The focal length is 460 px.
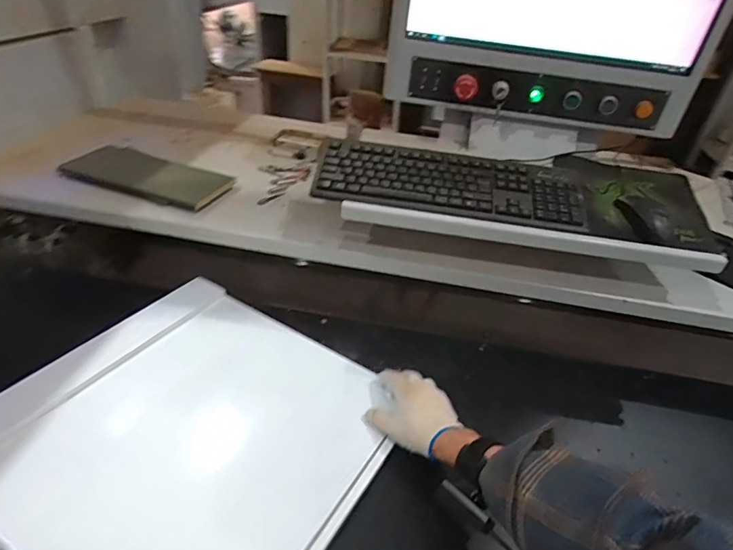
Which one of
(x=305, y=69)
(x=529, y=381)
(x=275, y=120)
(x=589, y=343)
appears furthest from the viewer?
(x=305, y=69)

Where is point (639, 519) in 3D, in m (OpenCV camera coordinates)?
(0.230, 0.205, 0.383)

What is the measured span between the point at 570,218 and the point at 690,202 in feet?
0.824

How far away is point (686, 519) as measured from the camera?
0.349 metres

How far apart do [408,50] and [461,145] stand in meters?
0.193

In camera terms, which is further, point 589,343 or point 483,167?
point 589,343

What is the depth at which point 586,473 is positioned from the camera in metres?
0.444

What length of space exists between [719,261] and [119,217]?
0.998m

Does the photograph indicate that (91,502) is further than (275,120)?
No

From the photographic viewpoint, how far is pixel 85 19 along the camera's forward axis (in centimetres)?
119.5

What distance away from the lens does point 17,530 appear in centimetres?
53.1

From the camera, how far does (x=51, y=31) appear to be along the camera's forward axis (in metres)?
1.111

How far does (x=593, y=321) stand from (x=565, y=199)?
0.461 m

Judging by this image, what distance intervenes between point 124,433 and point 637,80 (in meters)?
0.988

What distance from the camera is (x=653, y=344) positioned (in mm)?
1098

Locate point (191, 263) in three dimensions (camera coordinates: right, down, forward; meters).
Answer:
(-0.447, -0.029, 1.193)

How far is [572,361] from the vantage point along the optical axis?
0.831 metres

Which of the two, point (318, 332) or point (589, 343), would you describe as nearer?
point (318, 332)

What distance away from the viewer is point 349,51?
74.08 inches

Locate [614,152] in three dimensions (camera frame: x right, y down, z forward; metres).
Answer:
(0.469, -0.232, 0.867)

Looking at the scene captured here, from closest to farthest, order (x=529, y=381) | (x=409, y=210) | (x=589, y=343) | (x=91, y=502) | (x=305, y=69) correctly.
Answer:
(x=91, y=502) < (x=409, y=210) < (x=529, y=381) < (x=589, y=343) < (x=305, y=69)

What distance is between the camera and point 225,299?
0.870 m

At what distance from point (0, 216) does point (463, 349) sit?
924 millimetres
